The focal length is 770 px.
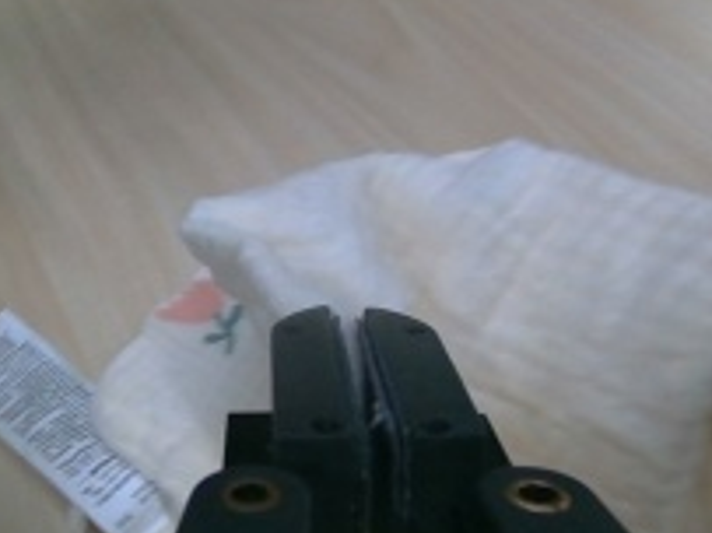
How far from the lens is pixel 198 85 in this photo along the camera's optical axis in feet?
0.93

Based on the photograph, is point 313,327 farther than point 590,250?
No

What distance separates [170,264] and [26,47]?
15.1 centimetres

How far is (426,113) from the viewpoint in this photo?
0.847 ft

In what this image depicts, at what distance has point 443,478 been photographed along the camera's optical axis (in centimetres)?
7.5

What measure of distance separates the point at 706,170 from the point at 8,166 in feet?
0.75

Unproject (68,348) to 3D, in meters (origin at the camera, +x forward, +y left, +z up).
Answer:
(0.213, 0.084, -0.024)

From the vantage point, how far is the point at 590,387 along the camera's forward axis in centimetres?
13.6

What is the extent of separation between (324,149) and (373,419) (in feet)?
0.58

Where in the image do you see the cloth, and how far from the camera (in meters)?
[590,289], 0.143 meters

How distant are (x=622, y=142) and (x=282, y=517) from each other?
204 mm

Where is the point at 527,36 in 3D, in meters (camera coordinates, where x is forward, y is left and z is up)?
(0.277, -0.058, 0.079)

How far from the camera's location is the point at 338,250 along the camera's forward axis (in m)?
0.15

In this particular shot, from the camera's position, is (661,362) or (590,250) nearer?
(661,362)

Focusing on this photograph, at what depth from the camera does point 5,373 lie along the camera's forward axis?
0.21 meters

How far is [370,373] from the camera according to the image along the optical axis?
94 millimetres

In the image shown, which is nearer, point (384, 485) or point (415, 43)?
point (384, 485)

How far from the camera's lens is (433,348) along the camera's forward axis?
95 mm
